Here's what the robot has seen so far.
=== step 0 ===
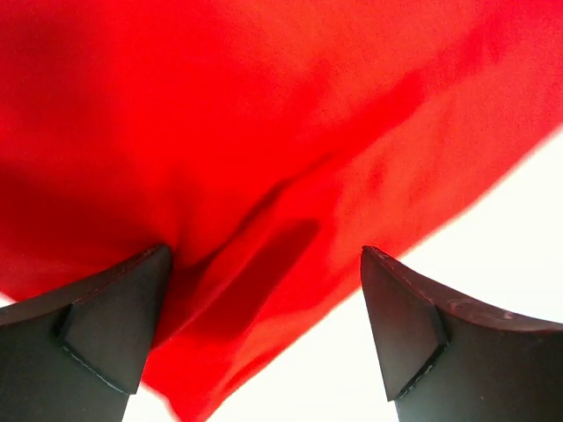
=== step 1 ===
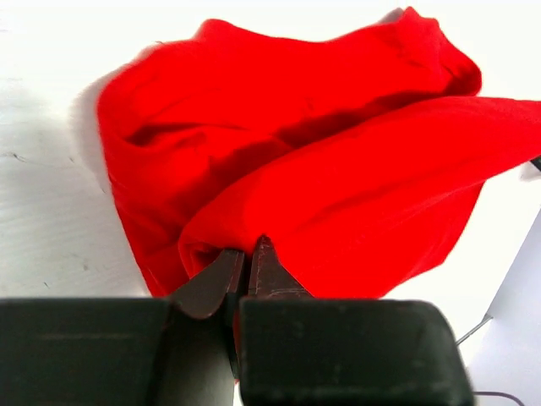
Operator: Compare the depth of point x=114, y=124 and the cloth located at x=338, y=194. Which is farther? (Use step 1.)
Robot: the cloth located at x=338, y=194
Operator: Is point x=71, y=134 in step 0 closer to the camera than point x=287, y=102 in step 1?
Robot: yes
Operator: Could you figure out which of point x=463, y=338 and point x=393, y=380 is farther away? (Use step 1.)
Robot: point x=463, y=338
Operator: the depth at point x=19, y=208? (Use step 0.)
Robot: roughly 118 mm
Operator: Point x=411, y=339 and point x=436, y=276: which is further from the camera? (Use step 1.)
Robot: point x=436, y=276
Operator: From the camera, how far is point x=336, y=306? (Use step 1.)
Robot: roughly 35 mm
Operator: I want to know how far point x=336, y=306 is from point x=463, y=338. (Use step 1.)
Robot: roughly 847 mm
